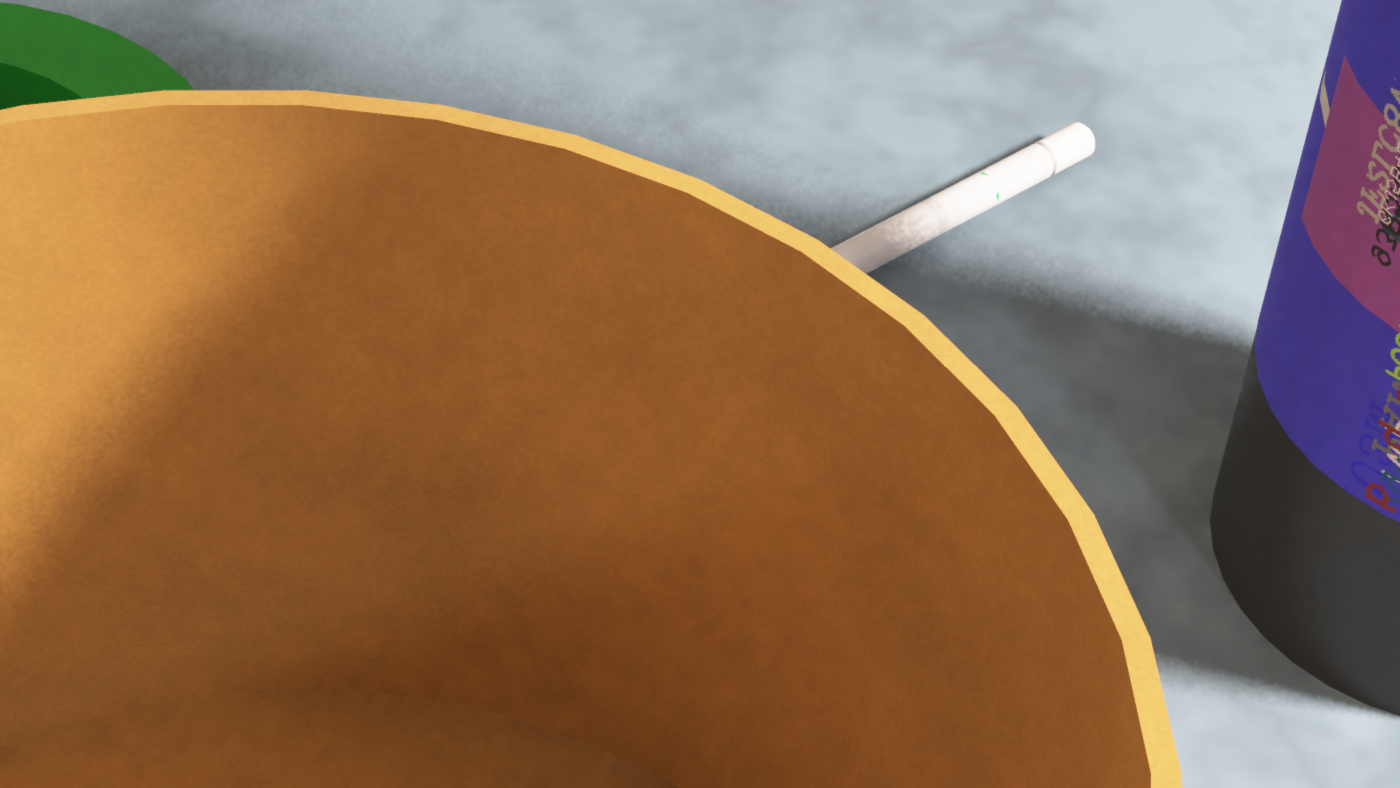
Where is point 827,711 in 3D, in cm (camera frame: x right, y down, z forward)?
(1.7, 4.3, 34.1)

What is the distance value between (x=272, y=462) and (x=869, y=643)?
91mm

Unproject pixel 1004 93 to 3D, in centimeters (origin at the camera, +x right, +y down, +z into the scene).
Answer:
(6.2, -6.1, 51.1)

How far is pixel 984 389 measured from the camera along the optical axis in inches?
11.13

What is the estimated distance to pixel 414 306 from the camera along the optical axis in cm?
33.5

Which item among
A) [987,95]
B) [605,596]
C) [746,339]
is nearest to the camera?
[746,339]

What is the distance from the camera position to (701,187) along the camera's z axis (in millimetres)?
306

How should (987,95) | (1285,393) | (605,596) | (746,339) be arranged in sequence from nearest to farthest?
1. (746,339)
2. (605,596)
3. (1285,393)
4. (987,95)

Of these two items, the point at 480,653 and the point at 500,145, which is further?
the point at 480,653

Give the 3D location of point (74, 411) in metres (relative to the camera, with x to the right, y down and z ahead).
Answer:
(-0.085, 0.002, 0.343)

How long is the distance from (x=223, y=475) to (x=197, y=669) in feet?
0.134

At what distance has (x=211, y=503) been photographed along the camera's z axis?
0.361 m

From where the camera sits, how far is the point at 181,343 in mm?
340

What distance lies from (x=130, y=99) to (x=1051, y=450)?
187 millimetres

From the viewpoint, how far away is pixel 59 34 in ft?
1.423

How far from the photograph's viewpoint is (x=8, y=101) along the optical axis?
43.3 centimetres

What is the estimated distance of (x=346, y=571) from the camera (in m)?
0.372

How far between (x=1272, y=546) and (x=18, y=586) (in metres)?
0.192

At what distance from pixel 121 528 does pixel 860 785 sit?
0.111 meters

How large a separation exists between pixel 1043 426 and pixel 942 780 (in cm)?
13.5

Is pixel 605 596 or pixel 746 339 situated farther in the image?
pixel 605 596

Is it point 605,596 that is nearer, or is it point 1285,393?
point 605,596

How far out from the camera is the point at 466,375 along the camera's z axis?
0.341 m
